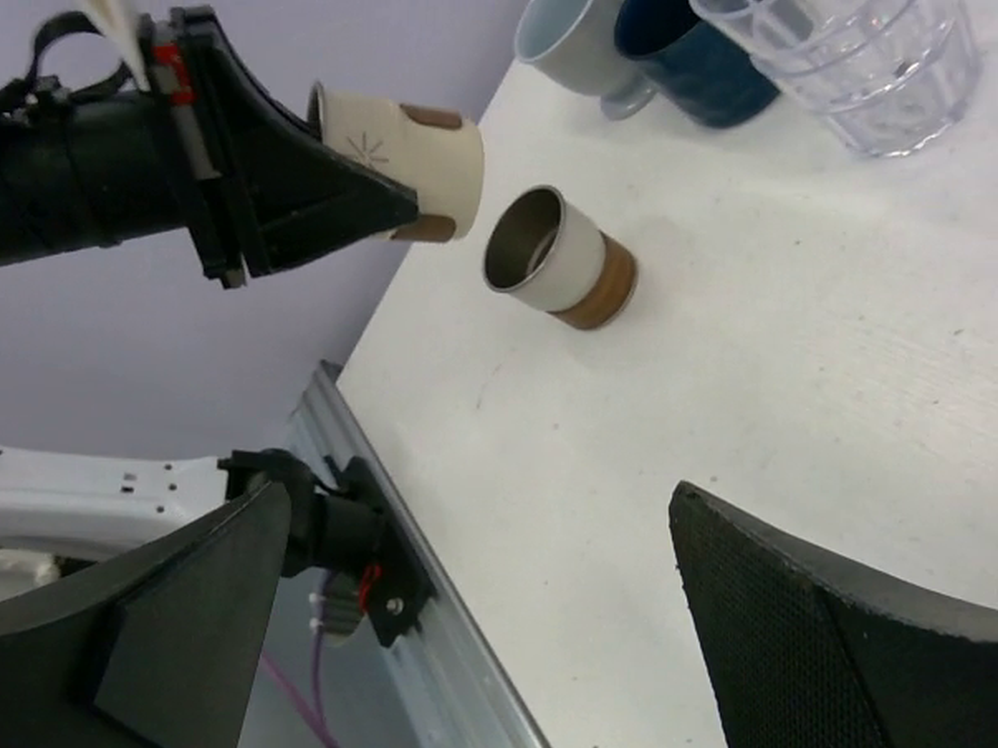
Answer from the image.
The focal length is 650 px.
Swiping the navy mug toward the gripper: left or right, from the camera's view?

Left

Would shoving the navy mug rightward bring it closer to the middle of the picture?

No

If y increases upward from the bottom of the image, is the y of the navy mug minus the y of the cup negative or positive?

Positive

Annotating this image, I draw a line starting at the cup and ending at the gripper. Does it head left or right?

Left

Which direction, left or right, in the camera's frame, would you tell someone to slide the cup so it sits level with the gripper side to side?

Left

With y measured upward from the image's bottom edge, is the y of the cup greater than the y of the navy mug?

No

